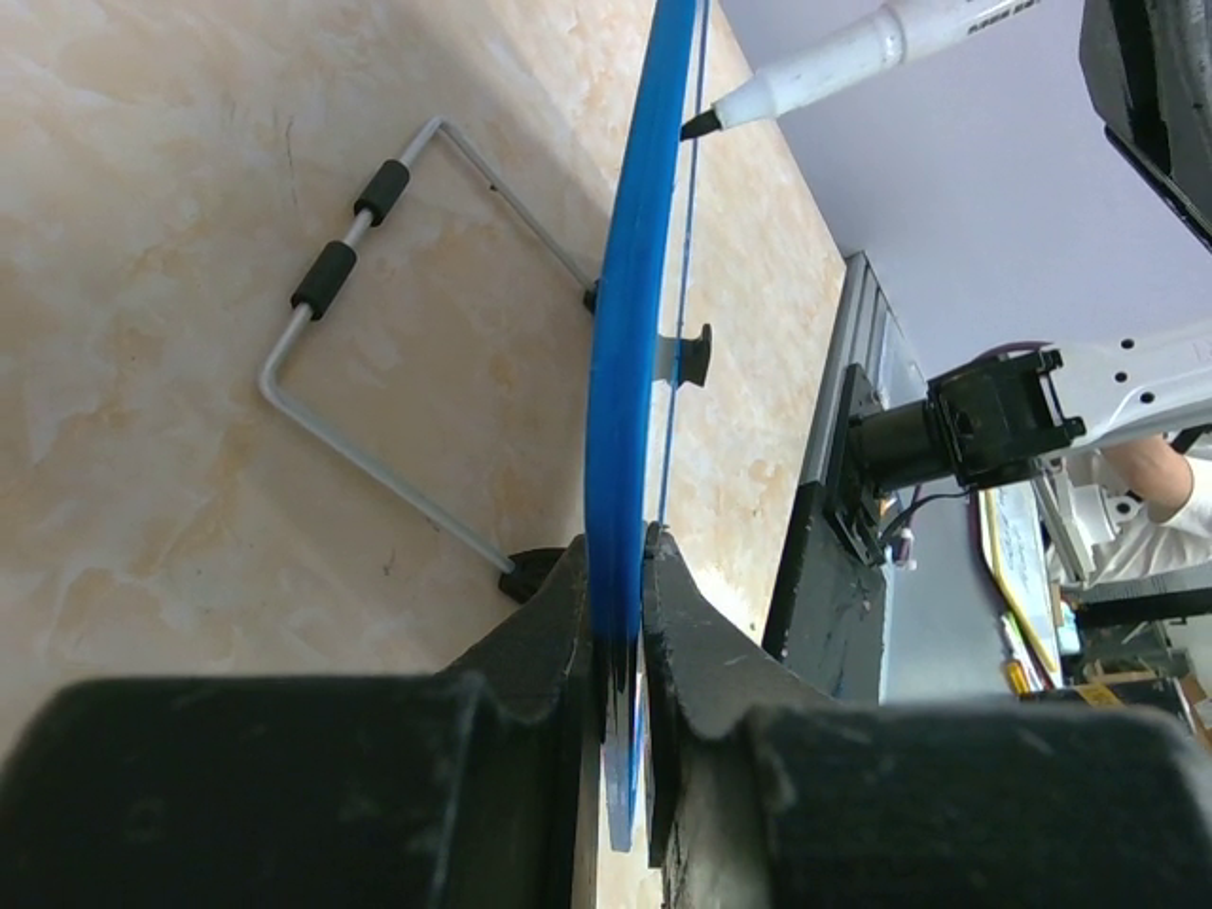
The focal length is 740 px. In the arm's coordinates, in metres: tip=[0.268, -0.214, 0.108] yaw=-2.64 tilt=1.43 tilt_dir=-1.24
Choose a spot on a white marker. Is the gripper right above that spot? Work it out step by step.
White marker: at (902, 33)
Spot straight below the gripper: (351, 630)
Error right in the image ≈ -0.027 m (measured in the arm's xy plane; from this camera angle, the point appears right of the landing spot)
Error up in the image ≈ 0.056 m
Image right, in the arm's axes = (cos(yaw), sin(yaw)) = (cos(-2.64), sin(-2.64)) = (-0.877, -0.481)
Image up, in the arm's axes = (-sin(yaw), cos(yaw)) = (0.481, -0.877)
Move = error right · image right + error up · image up = -0.027 · (-0.877, -0.481) + 0.056 · (0.481, -0.877) = (0.051, -0.036) m
Target = tip + move = (0.268, -0.214) + (0.051, -0.036) = (0.319, -0.250) m
Length of the move = √(0.051² + (-0.036)²) = 0.062 m
Lined up (within 0.02 m)? 0.062 ≥ 0.02, so no
